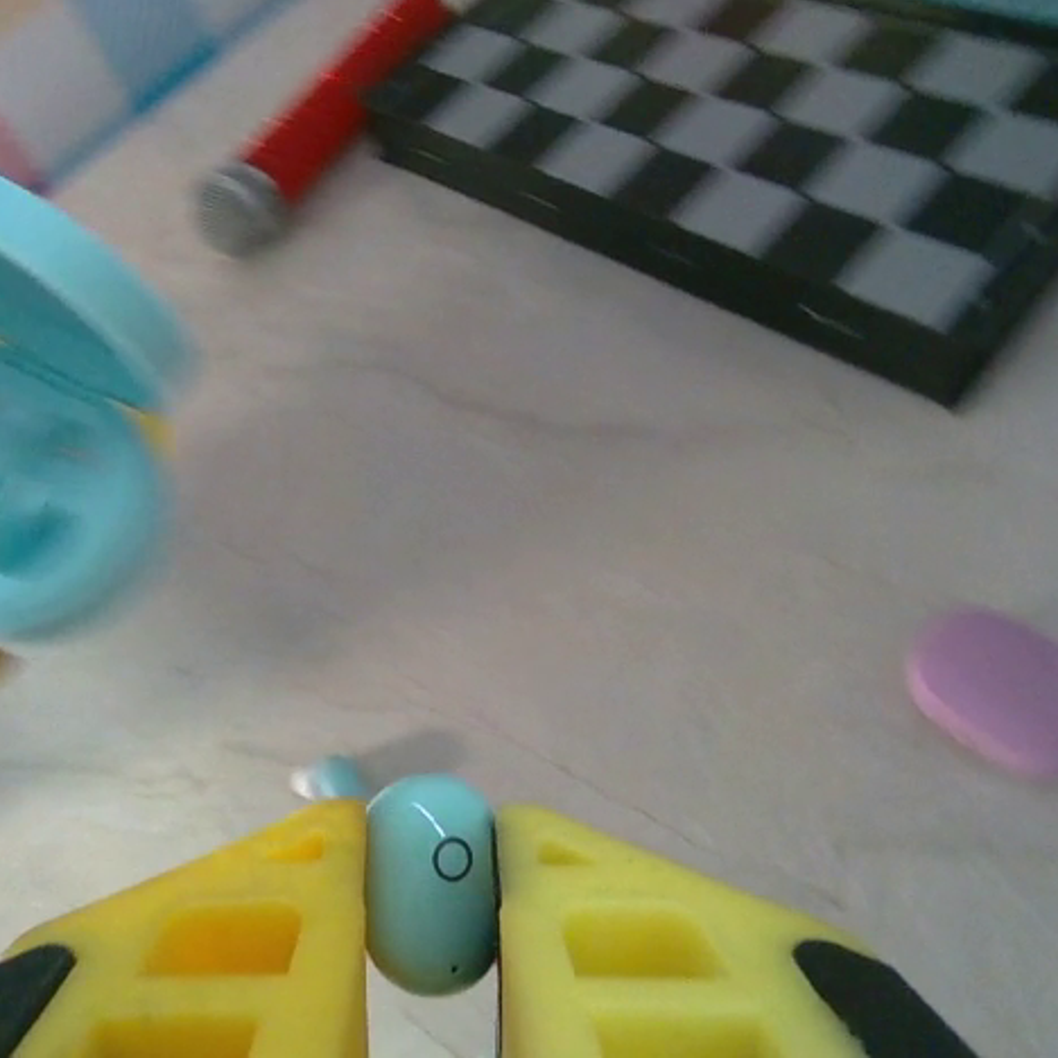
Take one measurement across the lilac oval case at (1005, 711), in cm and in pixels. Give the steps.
True size ≈ 4.4 cm
Edges: (980, 754), (1050, 638)
Size in pixels = √((1050 − 980)² + (754 − 638)²) = 135 px
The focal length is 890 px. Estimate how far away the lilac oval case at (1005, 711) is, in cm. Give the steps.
Depth = focal length × true size / size in pixels = 890 × 4.4 / 135 = 29.0 cm
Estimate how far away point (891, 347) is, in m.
0.355
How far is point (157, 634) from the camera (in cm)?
40.7
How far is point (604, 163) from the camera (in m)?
0.428
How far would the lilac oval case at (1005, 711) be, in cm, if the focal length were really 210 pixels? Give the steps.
Depth = focal length × true size / size in pixels = 210 × 4.4 / 135 = 6.8 cm
